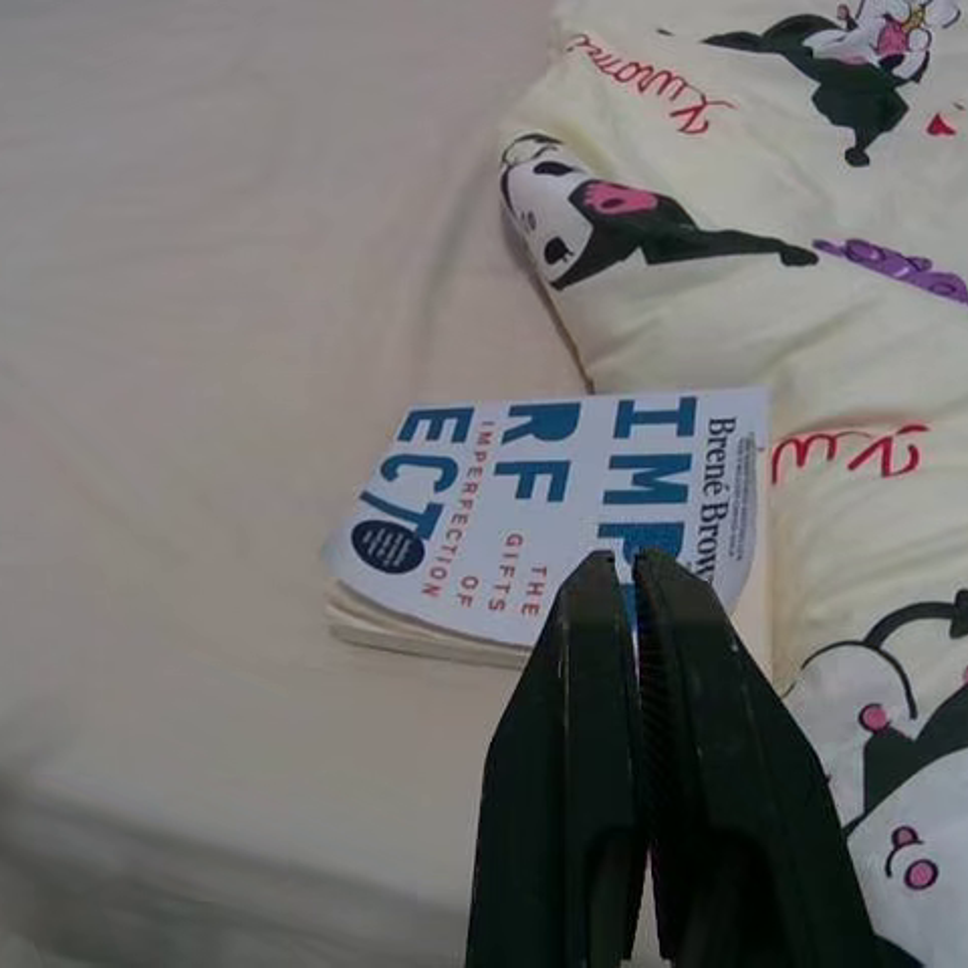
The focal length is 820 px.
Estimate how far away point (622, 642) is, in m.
0.085
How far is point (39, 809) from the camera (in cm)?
34.5
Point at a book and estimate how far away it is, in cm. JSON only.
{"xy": [487, 503], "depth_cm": 39.6}
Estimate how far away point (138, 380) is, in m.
0.465
